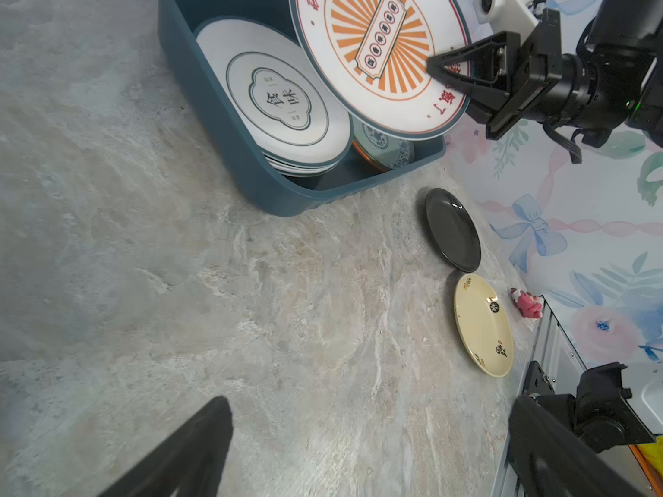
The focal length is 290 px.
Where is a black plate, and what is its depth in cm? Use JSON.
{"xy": [454, 235], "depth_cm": 51.0}
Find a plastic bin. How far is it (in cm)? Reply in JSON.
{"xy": [195, 1], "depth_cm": 28.6}
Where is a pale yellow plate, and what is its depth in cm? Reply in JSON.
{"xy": [480, 309], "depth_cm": 48.9}
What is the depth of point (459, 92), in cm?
28.2
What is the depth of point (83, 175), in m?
0.210
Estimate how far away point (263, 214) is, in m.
0.292
